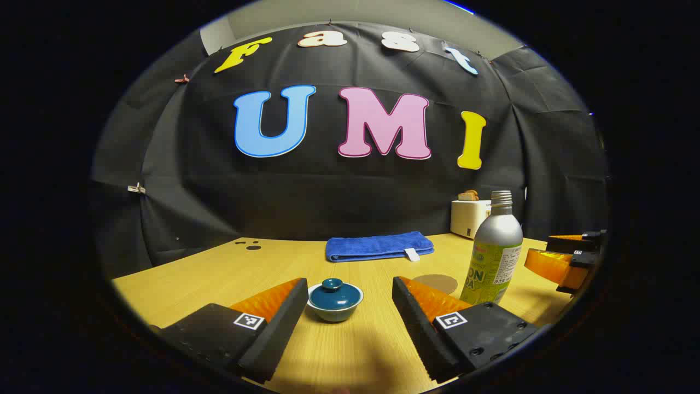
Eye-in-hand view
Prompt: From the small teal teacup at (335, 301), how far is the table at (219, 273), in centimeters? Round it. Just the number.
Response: 32

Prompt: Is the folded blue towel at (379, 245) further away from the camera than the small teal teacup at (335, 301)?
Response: yep

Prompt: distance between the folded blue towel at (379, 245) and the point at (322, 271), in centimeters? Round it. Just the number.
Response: 21

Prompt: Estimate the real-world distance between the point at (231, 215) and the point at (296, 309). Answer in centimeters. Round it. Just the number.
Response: 68

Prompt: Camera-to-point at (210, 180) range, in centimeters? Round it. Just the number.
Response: 55

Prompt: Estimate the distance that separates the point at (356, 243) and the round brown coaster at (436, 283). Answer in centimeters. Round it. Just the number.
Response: 33

